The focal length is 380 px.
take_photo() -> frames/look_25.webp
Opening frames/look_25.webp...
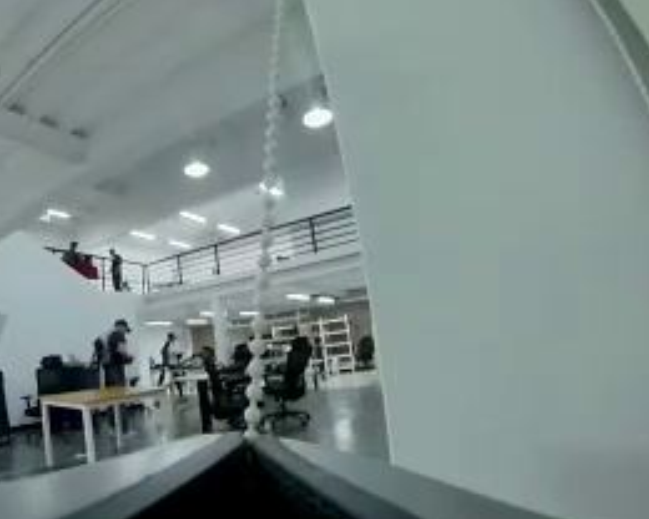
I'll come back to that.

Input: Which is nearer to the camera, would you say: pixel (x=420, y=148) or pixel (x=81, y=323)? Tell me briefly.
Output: Going with pixel (x=420, y=148).
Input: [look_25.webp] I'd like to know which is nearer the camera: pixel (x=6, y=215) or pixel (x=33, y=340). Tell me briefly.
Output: Pixel (x=6, y=215) is closest.
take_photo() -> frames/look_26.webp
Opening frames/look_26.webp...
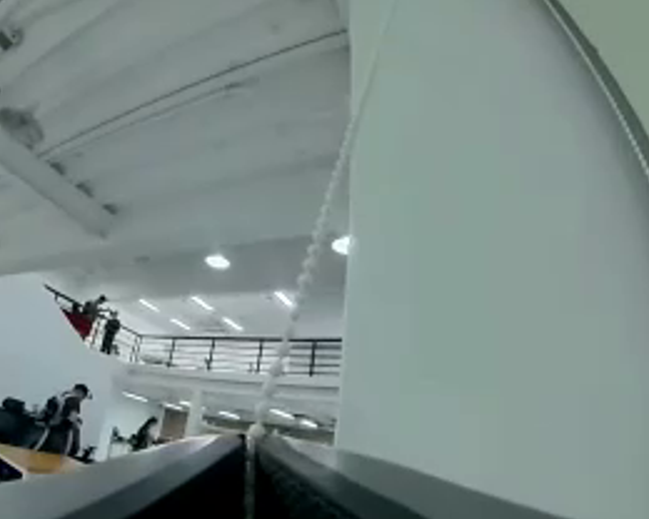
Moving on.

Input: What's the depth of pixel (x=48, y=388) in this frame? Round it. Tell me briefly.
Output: Maybe 360cm.
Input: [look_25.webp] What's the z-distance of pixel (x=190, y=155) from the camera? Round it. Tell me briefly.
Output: About 347cm from the camera.
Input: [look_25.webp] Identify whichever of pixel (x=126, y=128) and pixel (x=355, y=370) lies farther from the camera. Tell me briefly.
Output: Pixel (x=355, y=370), by depth.
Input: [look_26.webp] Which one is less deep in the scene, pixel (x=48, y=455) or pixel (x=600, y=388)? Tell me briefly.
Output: It looks like pixel (x=600, y=388) is nearer.
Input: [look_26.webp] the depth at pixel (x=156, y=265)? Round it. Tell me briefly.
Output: Pixel (x=156, y=265) sits about 367cm away.
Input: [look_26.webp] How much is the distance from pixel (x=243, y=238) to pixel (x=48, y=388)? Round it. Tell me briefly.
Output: Straight line: 371cm.
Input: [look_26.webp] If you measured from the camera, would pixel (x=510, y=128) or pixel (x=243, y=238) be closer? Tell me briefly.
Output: Pixel (x=510, y=128) is the nearer one.
